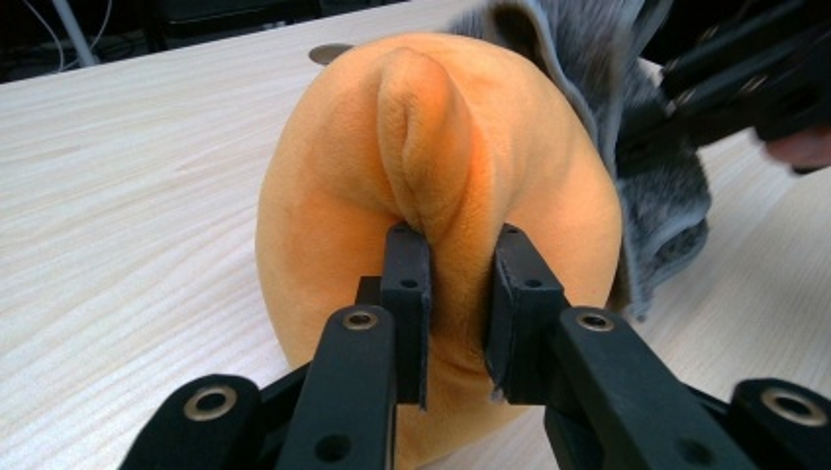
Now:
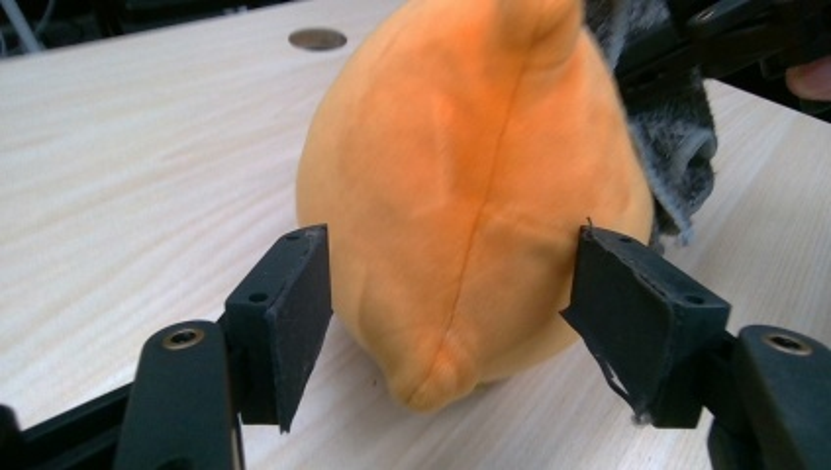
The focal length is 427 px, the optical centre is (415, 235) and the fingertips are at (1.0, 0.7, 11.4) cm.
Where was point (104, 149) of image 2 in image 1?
[127, 159]
